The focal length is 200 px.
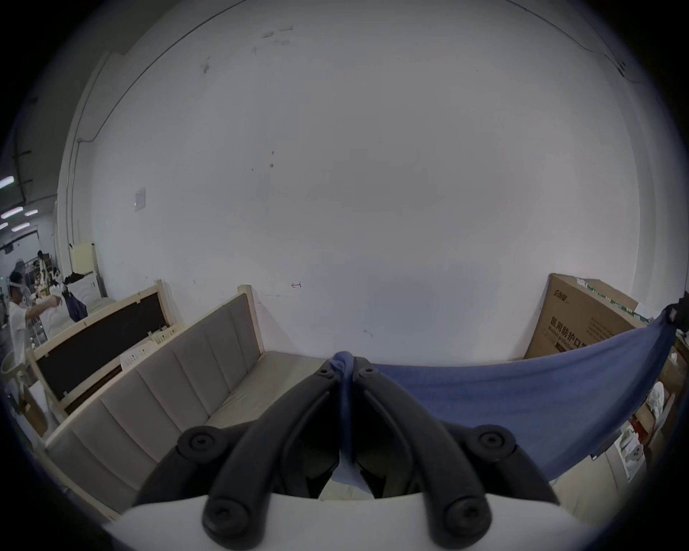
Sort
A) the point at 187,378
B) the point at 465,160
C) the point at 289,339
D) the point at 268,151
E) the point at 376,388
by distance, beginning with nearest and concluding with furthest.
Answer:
the point at 376,388 → the point at 187,378 → the point at 465,160 → the point at 268,151 → the point at 289,339

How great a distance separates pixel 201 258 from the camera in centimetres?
97.5

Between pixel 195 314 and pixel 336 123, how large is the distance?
1.370 m

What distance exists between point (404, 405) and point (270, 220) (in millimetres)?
908

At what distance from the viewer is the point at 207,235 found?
926 millimetres

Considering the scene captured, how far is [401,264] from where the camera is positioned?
0.805m

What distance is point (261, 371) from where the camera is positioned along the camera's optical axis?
0.880m

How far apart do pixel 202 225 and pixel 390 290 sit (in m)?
1.027

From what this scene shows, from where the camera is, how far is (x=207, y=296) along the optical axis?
1045 mm

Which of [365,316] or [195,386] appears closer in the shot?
[195,386]

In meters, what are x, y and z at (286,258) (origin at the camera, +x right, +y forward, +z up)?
(-0.261, 0.884, 0.081)

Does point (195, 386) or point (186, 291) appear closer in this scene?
point (195, 386)

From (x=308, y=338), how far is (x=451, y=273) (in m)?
0.734

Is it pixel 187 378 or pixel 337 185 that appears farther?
pixel 337 185

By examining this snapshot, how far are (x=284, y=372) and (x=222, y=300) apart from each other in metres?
0.539

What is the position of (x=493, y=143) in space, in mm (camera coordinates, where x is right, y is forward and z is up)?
(615, 573, 550)

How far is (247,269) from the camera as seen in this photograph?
93.7cm

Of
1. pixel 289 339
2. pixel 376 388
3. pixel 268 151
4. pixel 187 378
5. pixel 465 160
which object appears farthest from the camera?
pixel 289 339

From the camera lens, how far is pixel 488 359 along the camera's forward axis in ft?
2.793

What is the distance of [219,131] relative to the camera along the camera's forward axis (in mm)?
749

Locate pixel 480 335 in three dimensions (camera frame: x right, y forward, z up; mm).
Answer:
(662, 826, -290)

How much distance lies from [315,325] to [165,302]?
3.906 feet

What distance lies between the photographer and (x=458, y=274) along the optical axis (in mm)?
770
